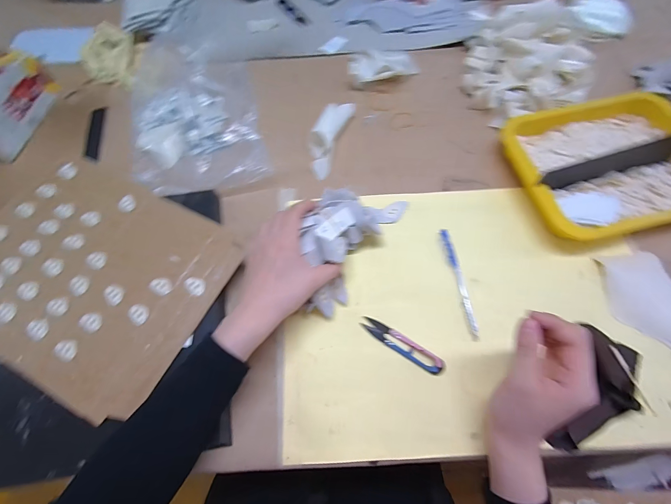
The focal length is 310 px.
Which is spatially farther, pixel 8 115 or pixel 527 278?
pixel 8 115

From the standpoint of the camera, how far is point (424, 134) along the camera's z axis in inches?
18.70

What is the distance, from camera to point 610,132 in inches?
17.29

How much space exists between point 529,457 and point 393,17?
2.276ft

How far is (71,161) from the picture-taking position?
0.44m

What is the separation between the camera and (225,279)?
1.207 feet

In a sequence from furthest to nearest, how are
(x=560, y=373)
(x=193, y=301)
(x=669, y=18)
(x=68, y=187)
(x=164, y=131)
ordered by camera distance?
1. (x=669, y=18)
2. (x=164, y=131)
3. (x=68, y=187)
4. (x=193, y=301)
5. (x=560, y=373)

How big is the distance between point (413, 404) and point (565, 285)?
232 mm

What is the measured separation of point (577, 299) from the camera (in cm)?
36.3

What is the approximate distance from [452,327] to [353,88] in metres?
0.41

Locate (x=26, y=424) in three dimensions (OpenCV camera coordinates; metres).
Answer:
(-0.309, 0.173, 0.307)

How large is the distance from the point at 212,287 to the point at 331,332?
151mm

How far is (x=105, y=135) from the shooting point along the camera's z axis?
0.48 meters

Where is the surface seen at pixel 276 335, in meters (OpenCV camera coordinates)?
(-0.070, 0.099, 0.365)

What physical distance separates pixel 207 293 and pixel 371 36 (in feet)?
1.77

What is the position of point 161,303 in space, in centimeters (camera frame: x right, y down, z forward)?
(-20.1, 5.9, 35.4)

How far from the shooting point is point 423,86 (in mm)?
501

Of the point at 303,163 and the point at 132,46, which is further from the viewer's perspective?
the point at 132,46

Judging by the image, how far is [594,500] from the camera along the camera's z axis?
1.482 ft

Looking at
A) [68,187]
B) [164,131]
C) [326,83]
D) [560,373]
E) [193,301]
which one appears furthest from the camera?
[326,83]

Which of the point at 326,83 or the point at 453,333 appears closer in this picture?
the point at 453,333

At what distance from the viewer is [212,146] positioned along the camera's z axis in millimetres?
446

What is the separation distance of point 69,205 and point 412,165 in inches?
18.63
